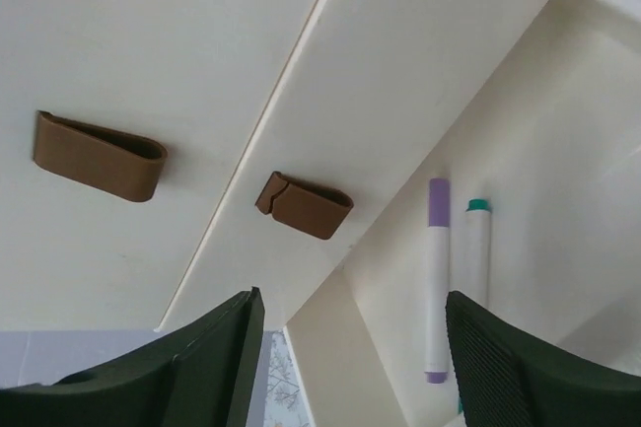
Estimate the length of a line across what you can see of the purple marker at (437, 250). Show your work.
True span ≈ 12.9 cm
Edge pixels: (437, 178), (437, 383)
Span in pixels = 383 - 178 = 205 px
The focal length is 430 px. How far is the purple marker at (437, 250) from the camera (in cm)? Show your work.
Distance = focal length * true span / span in pixels = 430 * 12.9 / 205 = 27.1 cm
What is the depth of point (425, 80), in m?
0.157
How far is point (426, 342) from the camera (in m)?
0.277
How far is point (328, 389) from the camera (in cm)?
25.9
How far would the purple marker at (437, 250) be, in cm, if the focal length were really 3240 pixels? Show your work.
Distance = focal length * true span / span in pixels = 3240 * 12.9 / 205 = 203.9 cm
